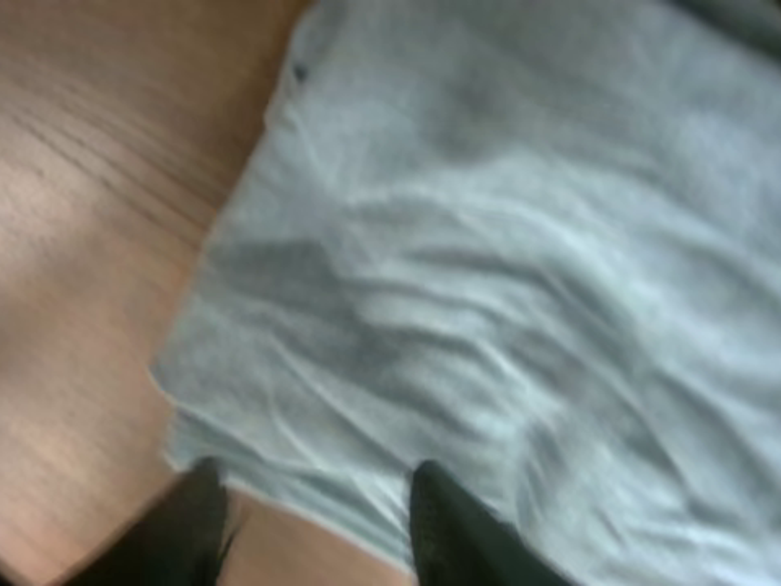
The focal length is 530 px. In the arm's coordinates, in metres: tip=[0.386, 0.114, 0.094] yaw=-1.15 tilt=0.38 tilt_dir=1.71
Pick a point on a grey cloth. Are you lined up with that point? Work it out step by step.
Grey cloth: pixel (518, 287)
Going straight down, the gripper lands at: (423, 302)
Error right in the image ≈ 0.030 m
Error up in the image ≈ 0.009 m
Image right, in the arm's axes = (cos(yaw), sin(yaw)) = (cos(-1.15), sin(-1.15)) = (0.408, -0.913)
Image up, in the arm's axes = (-sin(yaw), cos(yaw)) = (0.913, 0.408)
Move = error right * image right + error up * image up = 0.030 * (0.408, -0.913) + 0.009 * (0.913, 0.408) = (0.020, -0.024) m
New position = tip + move = (0.386, 0.114) + (0.020, -0.024) = (0.406, 0.090) m
Length of the move = sqrt(0.020^2 + (-0.024)^2) = 0.031 m
Lined up (within 0.02 m)? 0.031 >= 0.02, so no
